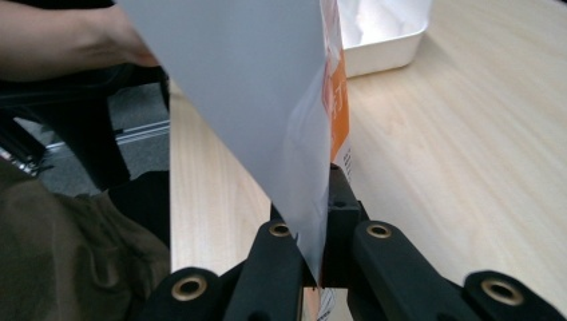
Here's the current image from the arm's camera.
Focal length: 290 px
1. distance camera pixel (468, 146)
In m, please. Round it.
0.29 m
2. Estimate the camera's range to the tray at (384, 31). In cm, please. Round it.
41 cm
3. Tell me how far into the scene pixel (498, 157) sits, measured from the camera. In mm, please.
281 mm
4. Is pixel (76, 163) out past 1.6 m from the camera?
No
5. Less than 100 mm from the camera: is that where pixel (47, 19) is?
No
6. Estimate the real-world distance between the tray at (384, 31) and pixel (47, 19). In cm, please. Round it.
40 cm
